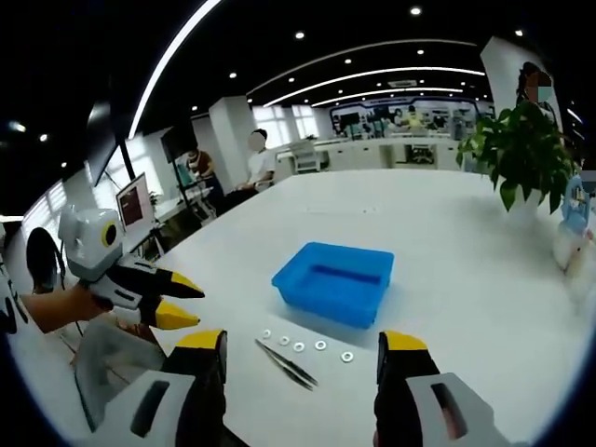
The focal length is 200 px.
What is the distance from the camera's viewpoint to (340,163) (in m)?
2.549

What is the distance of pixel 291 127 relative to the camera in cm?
486.4

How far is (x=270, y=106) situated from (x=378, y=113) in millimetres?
2846

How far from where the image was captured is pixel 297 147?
2.633m

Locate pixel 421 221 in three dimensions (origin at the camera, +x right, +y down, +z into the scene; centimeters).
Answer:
(31.3, -3.7, 44.3)

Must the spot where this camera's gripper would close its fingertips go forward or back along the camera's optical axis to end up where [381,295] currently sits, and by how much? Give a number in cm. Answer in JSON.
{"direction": "forward", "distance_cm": 10.3}

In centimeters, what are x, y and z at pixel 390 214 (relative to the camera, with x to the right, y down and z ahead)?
(25.1, -5.8, 51.0)

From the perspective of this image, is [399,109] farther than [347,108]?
No

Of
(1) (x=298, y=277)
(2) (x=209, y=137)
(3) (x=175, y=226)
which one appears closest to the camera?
(1) (x=298, y=277)

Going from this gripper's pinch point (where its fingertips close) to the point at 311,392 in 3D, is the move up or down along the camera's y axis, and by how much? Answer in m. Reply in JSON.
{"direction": "down", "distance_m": 0.128}

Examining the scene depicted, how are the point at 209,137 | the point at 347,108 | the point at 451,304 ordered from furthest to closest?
the point at 347,108
the point at 209,137
the point at 451,304

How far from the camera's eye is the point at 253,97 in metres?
3.566

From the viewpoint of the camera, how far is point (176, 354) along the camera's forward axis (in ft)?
0.208

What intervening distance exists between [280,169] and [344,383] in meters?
3.005

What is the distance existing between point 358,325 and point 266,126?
5095 mm

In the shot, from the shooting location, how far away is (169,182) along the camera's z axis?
3117 millimetres

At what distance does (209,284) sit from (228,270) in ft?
0.205

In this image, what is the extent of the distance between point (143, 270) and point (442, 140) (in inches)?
113.80

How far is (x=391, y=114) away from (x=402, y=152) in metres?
1.373

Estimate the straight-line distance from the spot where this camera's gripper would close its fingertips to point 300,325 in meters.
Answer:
0.173

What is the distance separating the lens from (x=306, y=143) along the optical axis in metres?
2.543

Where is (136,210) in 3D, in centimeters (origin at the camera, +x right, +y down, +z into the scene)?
(-74.9, -11.1, 65.5)

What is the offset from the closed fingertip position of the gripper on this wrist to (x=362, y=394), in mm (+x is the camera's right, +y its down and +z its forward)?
(67, 122, 38)

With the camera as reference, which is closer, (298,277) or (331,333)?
(331,333)

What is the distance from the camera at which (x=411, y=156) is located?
360.4 centimetres

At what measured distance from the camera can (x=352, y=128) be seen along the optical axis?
4.268 m

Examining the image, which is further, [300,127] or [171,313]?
[300,127]
